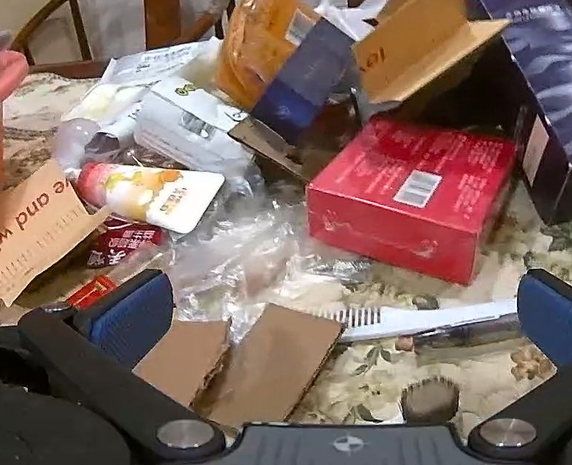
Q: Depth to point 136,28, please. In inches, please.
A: 64.1 inches.
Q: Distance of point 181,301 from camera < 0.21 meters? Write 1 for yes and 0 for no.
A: 0
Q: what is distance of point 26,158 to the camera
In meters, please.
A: 0.487 meters.
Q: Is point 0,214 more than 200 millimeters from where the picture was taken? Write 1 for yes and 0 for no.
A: 1
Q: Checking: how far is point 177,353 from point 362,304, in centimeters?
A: 8.8 centimeters.
